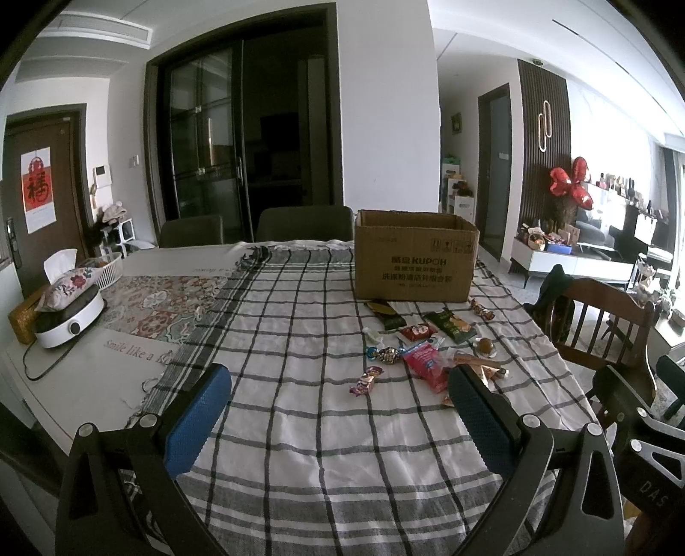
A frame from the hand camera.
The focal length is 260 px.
Say whether point x=332, y=120 sits closer to the lens than point x=478, y=144 does. Return JSON.
=> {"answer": true}
Compare the depth of point x=180, y=232 and point x=364, y=513. Which is farther? Return JSON.
=> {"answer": "point x=180, y=232"}
Please compare point x=511, y=192 and point x=371, y=429 and say which is nearer to the camera. Return JSON.
=> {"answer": "point x=371, y=429"}
Need depth of point x=485, y=475 from the camera. (Unit: metres) A rough figure will do. Return JSON.
=> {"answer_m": 0.19}
